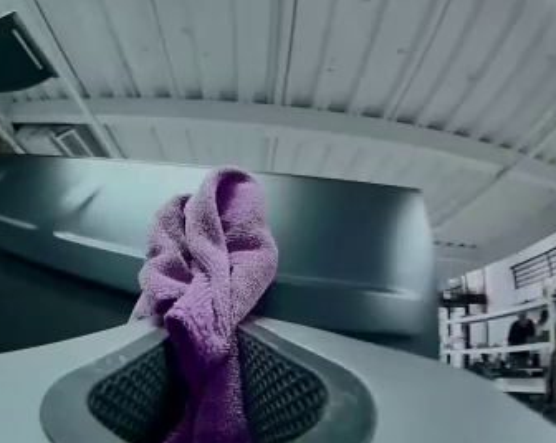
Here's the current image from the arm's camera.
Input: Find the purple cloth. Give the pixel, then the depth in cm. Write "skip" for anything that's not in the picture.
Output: (214,248), 10.9 cm
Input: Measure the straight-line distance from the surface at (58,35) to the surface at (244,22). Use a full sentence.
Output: The segment joining the surface at (58,35) and the surface at (244,22) has a length of 122.3 cm.
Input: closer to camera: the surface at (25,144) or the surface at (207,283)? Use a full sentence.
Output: Checking the surface at (25,144) against the surface at (207,283), the one with less depth is the surface at (207,283).
